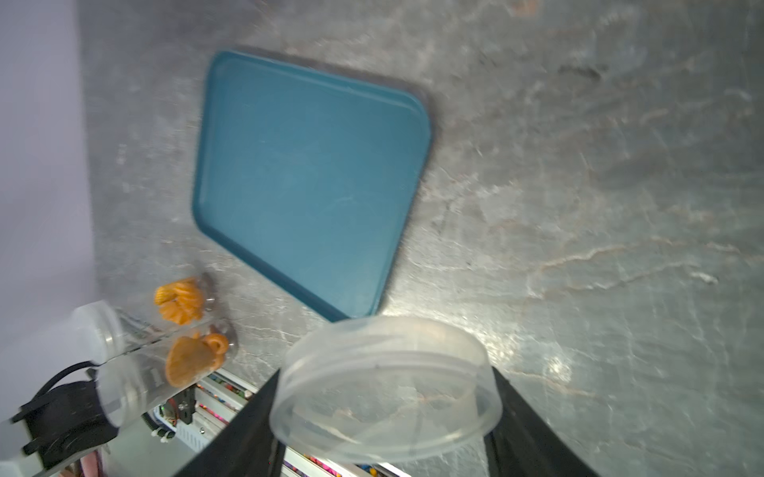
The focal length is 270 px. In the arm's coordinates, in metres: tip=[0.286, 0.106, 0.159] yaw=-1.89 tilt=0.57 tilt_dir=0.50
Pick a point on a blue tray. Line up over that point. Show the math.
Blue tray: at (314, 143)
Spot straight below the gripper: (460, 281)
Gap right in the image ≈ -0.153 m
Gap up in the image ≈ 0.122 m
Image right, in the arm's axes = (cos(yaw), sin(yaw)) = (cos(-1.89), sin(-1.89)) = (-0.314, -0.949)
Image up, in the arm's axes = (-sin(yaw), cos(yaw)) = (0.949, -0.314)
Move = gap right * image right + gap up * image up = -0.153 * (-0.314, -0.949) + 0.122 * (0.949, -0.314) = (0.164, 0.107) m
New position = tip + move = (0.286, 0.106) + (0.164, 0.107) = (0.450, 0.213) m
Length of the move = sqrt(0.164^2 + 0.107^2) = 0.196 m
Lined up already (within 0.02 m)? 0.196 >= 0.02, so no
